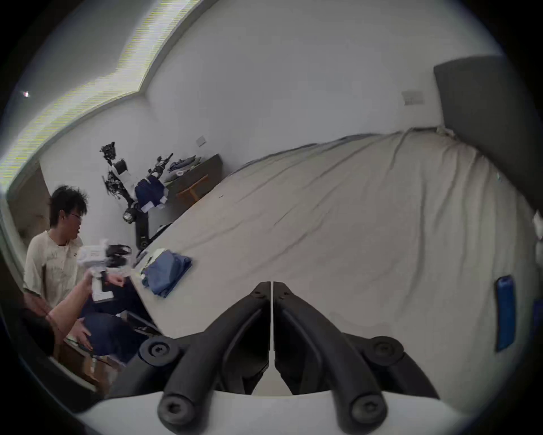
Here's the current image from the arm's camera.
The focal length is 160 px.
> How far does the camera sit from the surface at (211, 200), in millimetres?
Somewhere near 1011 mm.
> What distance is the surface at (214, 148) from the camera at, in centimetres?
That's 174.4 cm.
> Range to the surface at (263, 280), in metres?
The depth is 0.316 m.
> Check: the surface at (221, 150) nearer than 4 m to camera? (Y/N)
Y
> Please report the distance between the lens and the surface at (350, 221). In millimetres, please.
344 mm from the camera.
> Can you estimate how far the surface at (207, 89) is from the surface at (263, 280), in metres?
Around 1.840 m, point to point.
